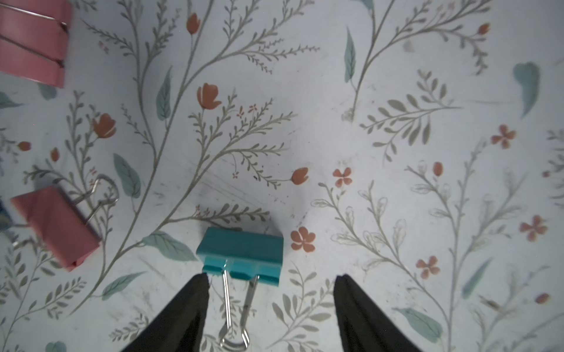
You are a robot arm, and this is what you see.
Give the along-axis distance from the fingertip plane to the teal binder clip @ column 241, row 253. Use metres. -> 0.022 metres
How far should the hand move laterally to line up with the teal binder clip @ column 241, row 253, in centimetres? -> left 2.0 centimetres
